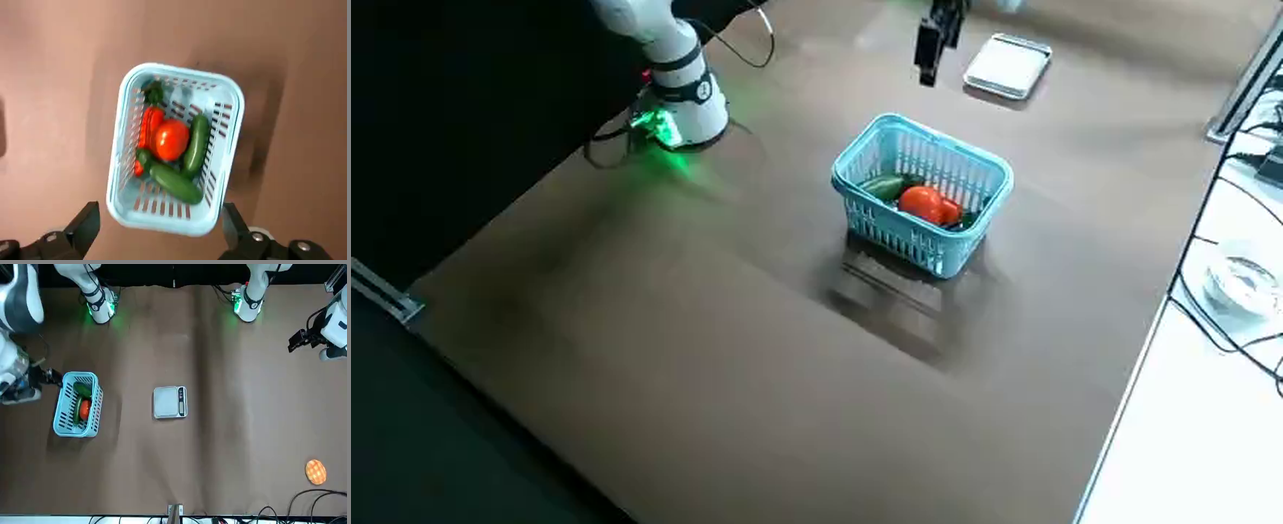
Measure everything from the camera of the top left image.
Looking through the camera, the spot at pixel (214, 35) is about 46 cm away.
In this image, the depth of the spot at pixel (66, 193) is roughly 52 cm.
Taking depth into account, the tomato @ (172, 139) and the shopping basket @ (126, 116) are 12 cm apart.
